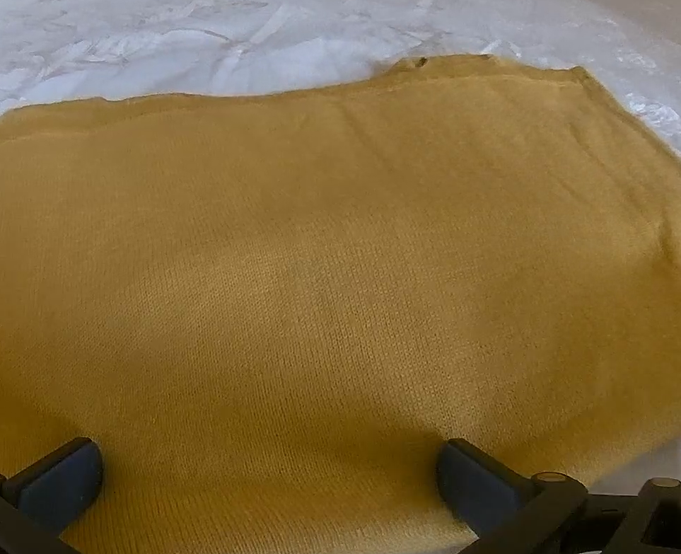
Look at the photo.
depth of the point at 312,504: 12.7cm
depth of the point at 63,31: 37.6cm
depth of the point at 548,216: 22.4cm
depth of the point at 588,100: 33.1cm
